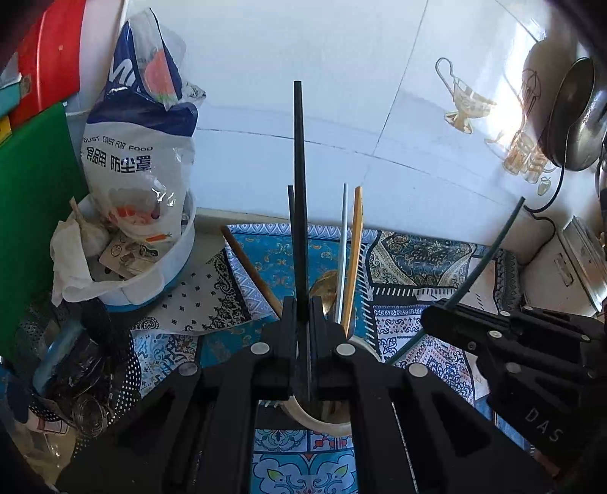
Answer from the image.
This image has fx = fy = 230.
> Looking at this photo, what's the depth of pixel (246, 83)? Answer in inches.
8.0 in, roughly.
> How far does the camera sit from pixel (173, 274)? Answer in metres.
0.226 m, roughly.
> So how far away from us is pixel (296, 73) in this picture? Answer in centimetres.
The camera is 19.7 cm from pixel (296, 73).
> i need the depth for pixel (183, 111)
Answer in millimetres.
It's roughly 133 mm from the lens.
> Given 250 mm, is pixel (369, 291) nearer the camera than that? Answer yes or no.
No.
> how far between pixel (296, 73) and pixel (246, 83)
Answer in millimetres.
Roughly 56 mm in a straight line.
